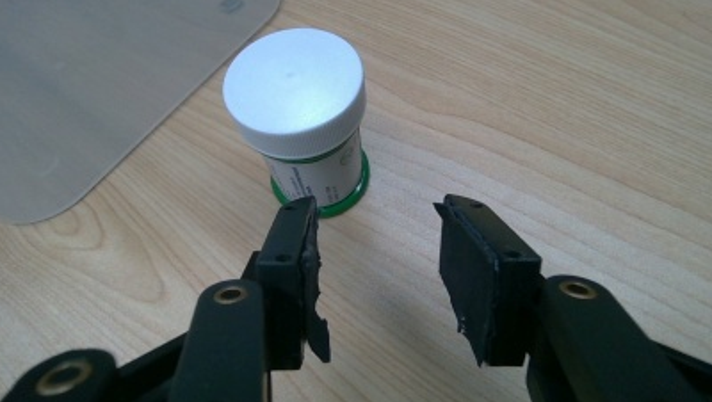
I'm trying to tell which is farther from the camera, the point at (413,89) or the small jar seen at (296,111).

the point at (413,89)

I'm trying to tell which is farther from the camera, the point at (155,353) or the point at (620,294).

the point at (620,294)

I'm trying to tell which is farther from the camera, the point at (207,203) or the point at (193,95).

the point at (193,95)

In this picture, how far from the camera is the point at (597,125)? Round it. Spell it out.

sixteen centimetres

